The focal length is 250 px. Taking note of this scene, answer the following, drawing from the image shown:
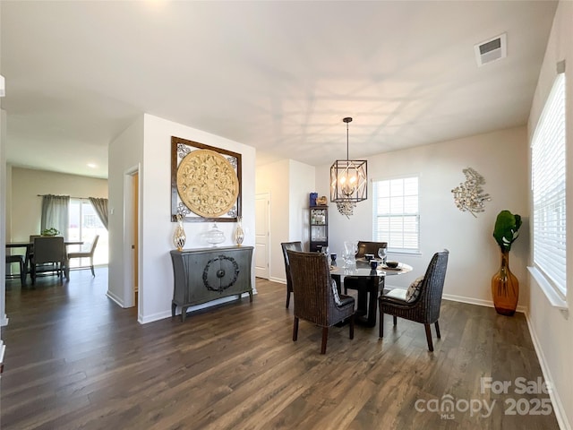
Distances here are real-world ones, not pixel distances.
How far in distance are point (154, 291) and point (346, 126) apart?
347 centimetres

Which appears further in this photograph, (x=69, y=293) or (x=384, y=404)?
(x=69, y=293)

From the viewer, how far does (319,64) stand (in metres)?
2.23

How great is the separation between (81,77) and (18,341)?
9.20 feet

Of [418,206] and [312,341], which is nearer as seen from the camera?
[312,341]

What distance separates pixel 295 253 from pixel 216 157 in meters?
2.29

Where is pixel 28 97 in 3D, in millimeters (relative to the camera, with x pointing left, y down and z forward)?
(2886, -1315, 2848)

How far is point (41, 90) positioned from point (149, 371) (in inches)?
120

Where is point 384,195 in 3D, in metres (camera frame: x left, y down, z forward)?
(-1.96, -0.38, 5.09)

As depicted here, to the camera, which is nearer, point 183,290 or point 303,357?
point 303,357

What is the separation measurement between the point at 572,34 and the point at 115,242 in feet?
17.5

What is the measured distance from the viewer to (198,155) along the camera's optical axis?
3.83 m

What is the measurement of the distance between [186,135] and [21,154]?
4.14 metres

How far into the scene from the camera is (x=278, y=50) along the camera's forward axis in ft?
6.76

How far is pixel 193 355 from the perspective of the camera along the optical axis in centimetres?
246

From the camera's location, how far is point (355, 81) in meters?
2.48

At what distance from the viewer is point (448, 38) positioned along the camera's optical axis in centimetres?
193

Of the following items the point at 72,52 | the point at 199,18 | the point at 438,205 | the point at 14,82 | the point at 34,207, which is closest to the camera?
the point at 199,18

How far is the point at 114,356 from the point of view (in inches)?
96.3

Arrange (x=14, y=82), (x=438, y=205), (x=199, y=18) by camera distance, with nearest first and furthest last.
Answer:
(x=199, y=18)
(x=14, y=82)
(x=438, y=205)

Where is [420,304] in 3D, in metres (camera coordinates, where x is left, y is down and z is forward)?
(-1.35, 0.90, 2.57)

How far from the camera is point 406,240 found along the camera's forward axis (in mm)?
4785

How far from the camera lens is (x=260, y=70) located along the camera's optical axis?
2.33m
